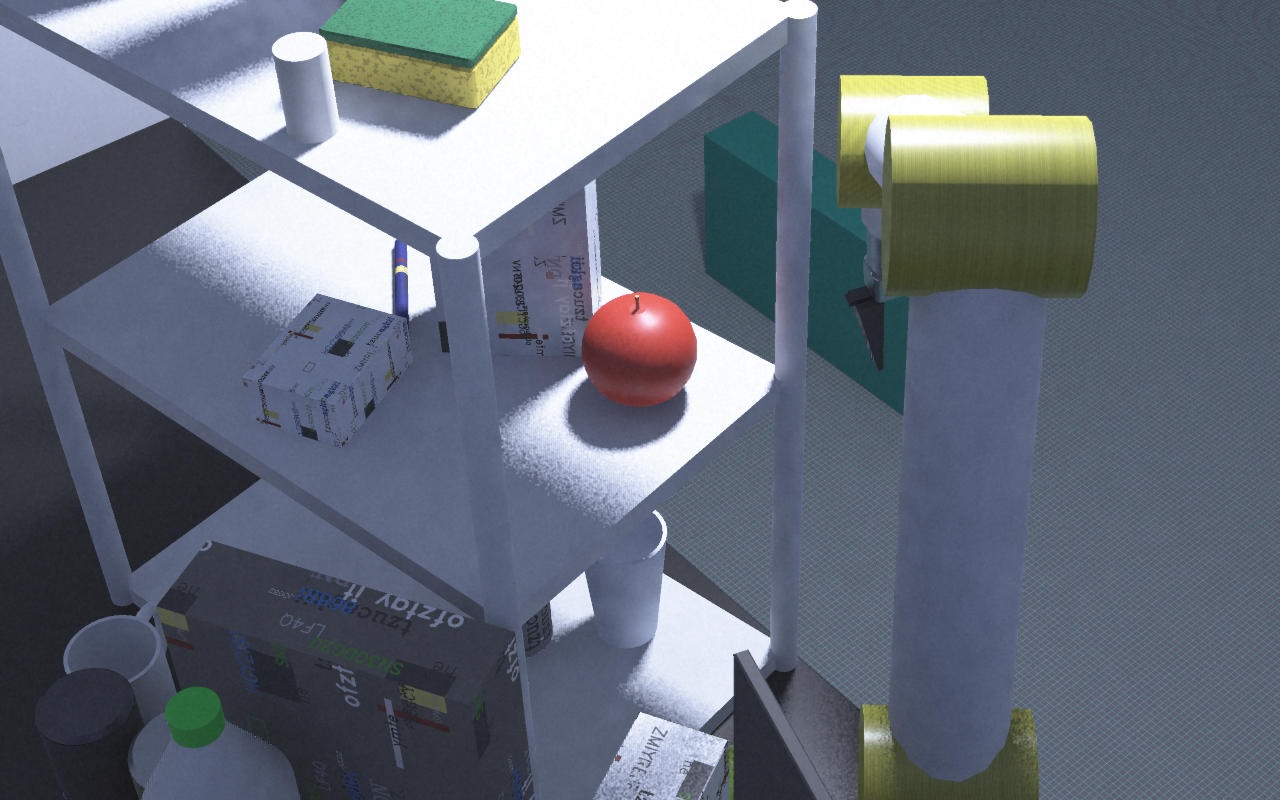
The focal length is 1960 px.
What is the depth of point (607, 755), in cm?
139.9
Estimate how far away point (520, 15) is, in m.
1.104
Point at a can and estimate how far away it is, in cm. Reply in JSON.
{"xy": [90, 733], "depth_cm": 129.7}
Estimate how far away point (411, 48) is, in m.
1.024
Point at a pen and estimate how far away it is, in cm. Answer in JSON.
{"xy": [401, 280], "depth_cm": 135.5}
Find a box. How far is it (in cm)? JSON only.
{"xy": [328, 370], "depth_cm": 124.2}
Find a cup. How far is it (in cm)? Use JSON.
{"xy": [629, 585], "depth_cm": 141.4}
